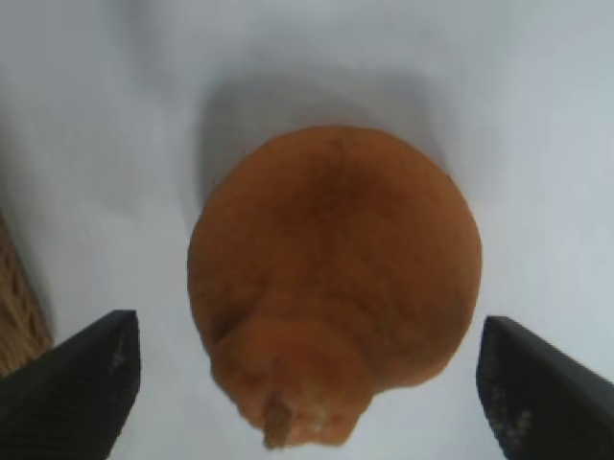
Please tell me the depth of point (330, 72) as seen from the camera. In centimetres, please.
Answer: 14 centimetres
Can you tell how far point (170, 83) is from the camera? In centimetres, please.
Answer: 15 centimetres
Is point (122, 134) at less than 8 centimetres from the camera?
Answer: nope
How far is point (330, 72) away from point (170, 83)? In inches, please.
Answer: 2 inches
